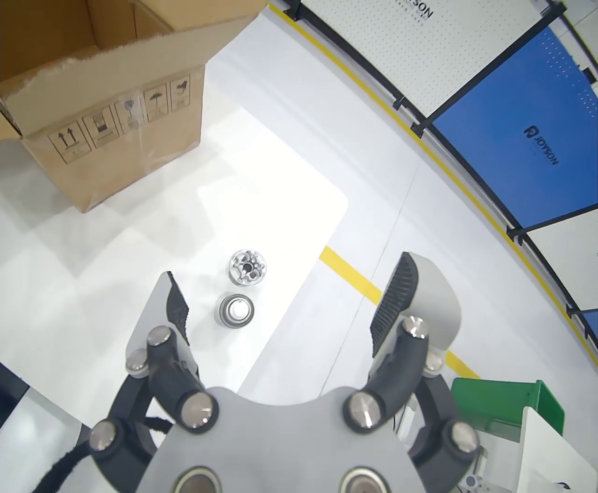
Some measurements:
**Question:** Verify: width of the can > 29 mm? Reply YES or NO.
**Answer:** YES

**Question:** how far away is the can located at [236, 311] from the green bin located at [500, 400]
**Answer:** The direct distance between the green bin and the can works out to 1581 mm.

